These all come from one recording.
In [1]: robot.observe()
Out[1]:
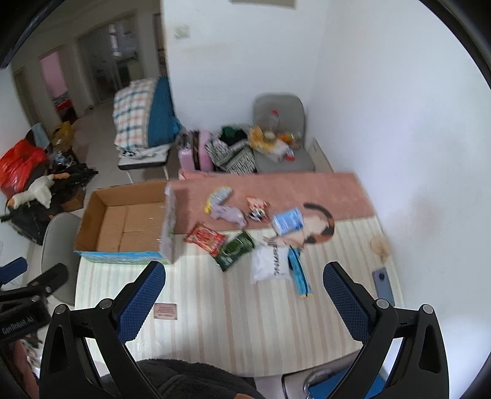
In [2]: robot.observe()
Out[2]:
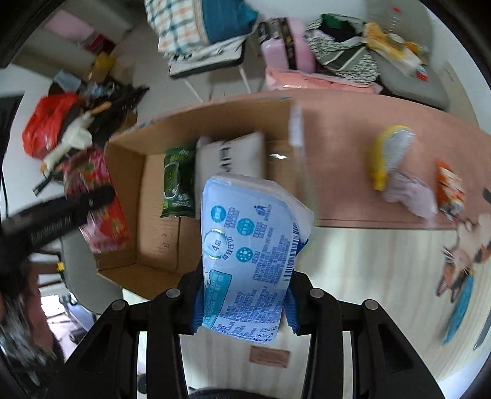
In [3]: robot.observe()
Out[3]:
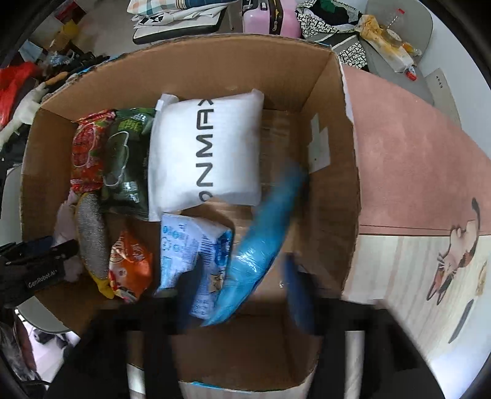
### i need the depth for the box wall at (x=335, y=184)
~4.3 inches.

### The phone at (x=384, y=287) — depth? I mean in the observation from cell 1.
~17.7 inches.

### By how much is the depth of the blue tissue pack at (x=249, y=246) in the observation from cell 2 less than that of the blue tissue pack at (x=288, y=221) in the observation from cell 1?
18.6 inches.

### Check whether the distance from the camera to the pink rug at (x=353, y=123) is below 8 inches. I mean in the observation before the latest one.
No.

